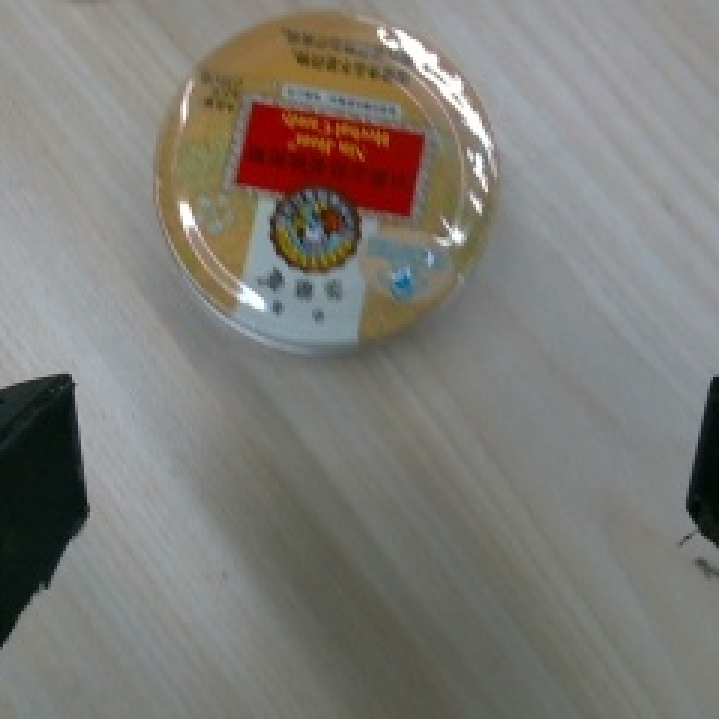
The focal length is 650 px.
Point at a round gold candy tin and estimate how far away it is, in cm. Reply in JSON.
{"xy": [328, 151], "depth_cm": 13.2}
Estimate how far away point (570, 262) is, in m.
0.153
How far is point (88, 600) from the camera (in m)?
0.146
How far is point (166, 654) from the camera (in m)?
0.145
